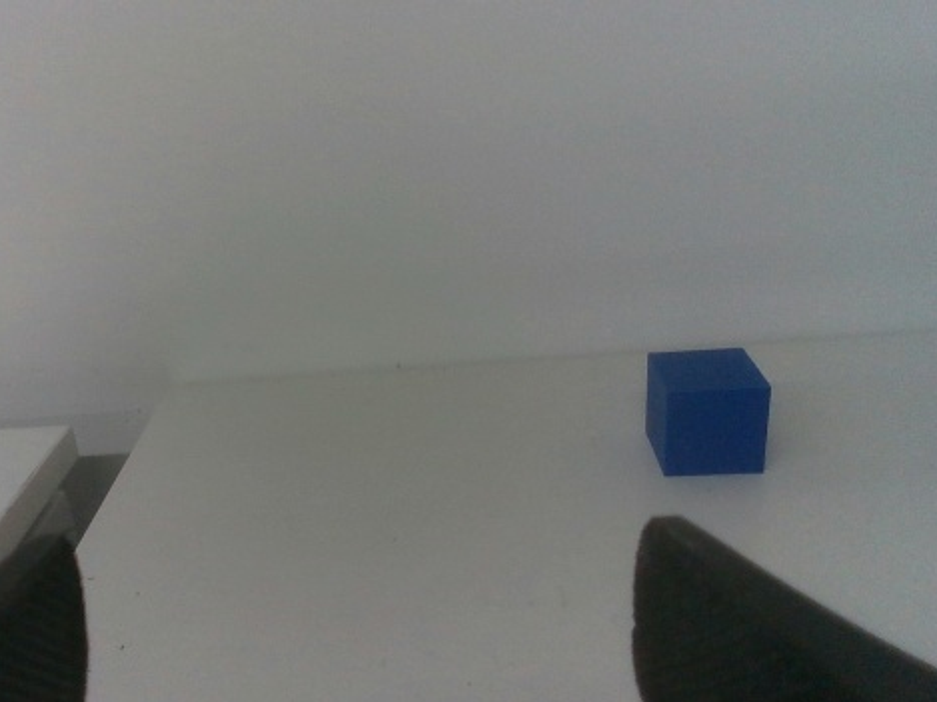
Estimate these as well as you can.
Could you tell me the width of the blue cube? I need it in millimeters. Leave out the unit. 61
